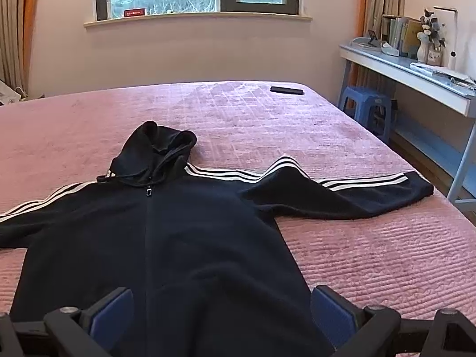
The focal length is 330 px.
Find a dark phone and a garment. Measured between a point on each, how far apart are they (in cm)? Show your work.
Dark phone: pixel (275, 89), depth ~ 155.1 cm
Garment: pixel (171, 230), depth ~ 61.8 cm
Offset across the image ~ 73.3 cm
Depth offset = 155.1 - 61.8 = 93.3 cm
Straight-line distance = sqrt(offset across the image**2 + depth offset**2) = sqrt(73.3**2 + 93.3**2) = 118.6 cm
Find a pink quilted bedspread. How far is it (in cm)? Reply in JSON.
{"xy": [419, 260], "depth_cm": 54.6}
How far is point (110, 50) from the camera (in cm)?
206.3
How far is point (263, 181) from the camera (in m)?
0.711
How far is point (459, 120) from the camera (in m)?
1.652
